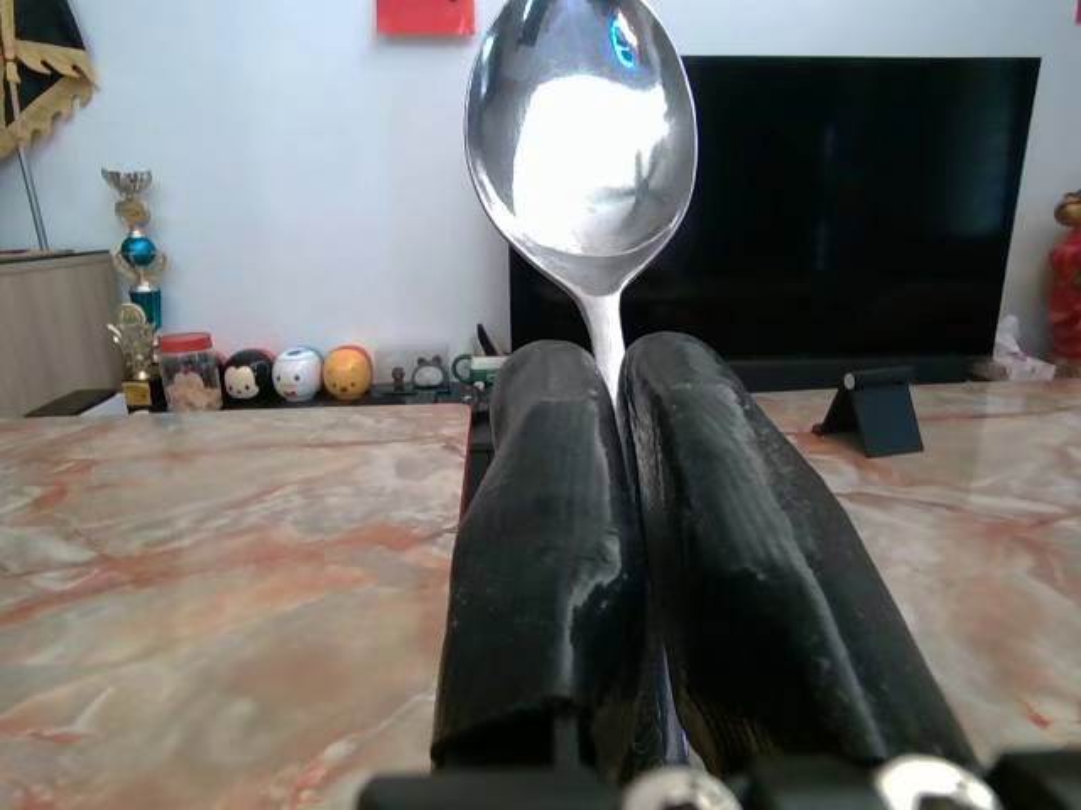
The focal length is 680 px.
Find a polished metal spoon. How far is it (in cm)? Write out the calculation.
Pixel: (580, 105)
Opposite edges: (480, 198), (689, 198)
Size in pixels = 689 − 480 = 209 px
True size ≈ 3.7 cm
Distance = focal length × true size / size in pixels = 680 × 3.7 / 209 = 12.0 cm
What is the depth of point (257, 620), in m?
0.421
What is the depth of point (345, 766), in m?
0.309
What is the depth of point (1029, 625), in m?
0.396
